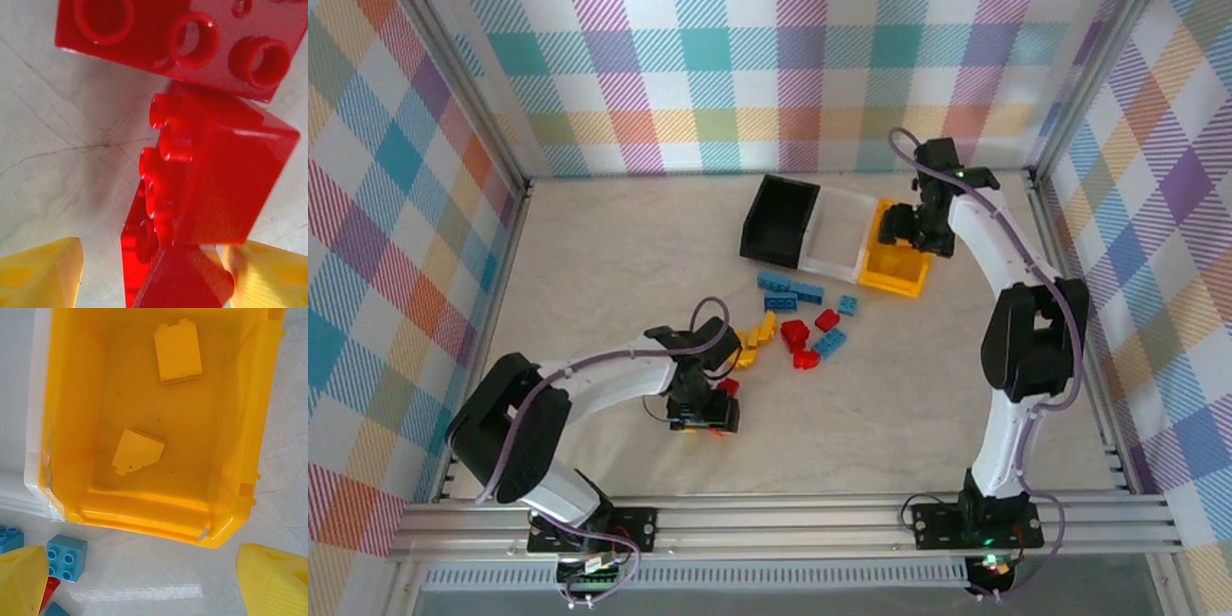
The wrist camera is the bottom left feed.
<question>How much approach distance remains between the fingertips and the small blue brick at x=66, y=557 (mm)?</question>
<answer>About 93 millimeters, forward only.</answer>
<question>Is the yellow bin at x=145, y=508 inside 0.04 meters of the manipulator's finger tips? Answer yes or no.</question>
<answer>no</answer>
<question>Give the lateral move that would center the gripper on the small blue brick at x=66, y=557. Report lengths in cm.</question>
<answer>6.4 centimeters to the left, roughly.</answer>
